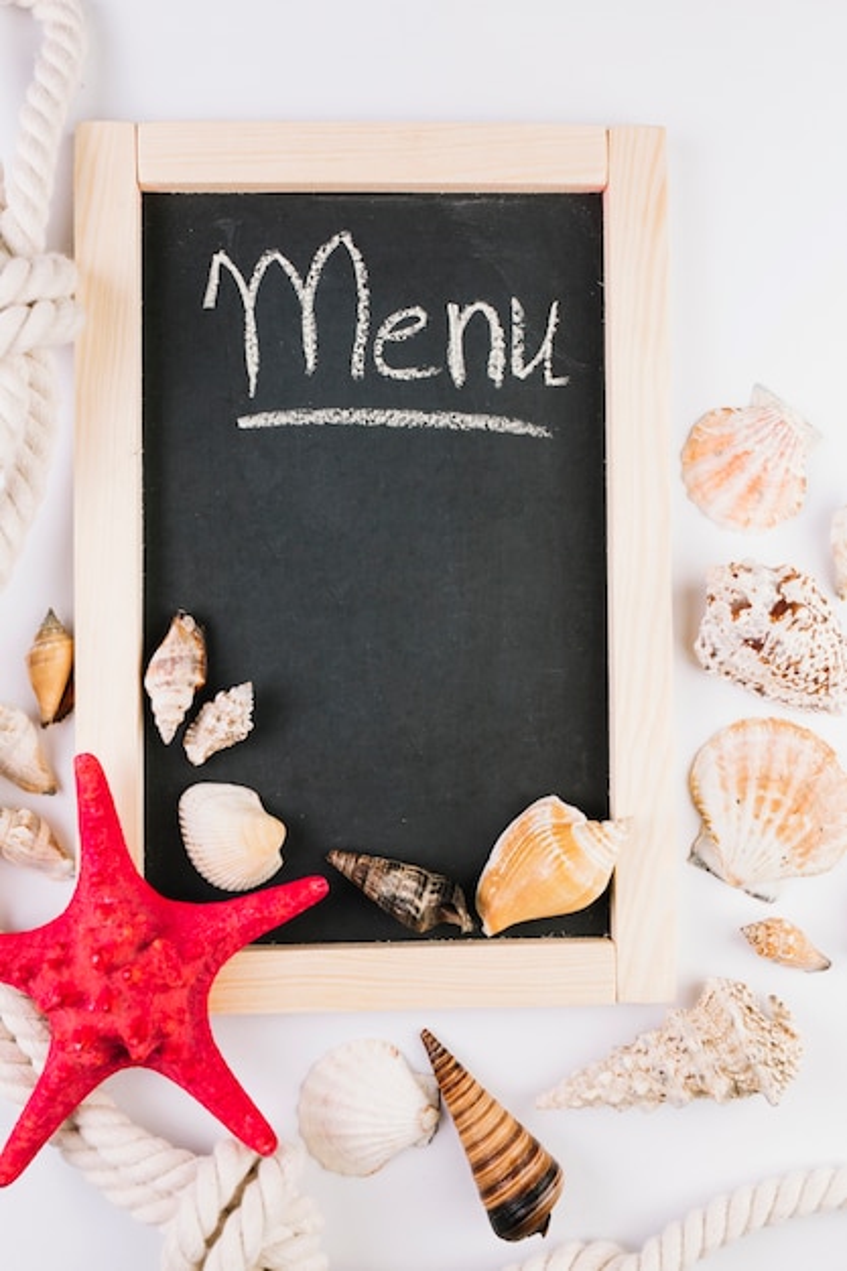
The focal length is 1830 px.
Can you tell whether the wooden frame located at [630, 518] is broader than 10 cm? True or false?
True
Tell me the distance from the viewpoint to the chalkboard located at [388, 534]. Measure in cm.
62.3
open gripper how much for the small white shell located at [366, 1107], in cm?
4.8
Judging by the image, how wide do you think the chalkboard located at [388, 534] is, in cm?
19.6
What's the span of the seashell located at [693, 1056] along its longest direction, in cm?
9.0
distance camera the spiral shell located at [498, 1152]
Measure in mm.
612
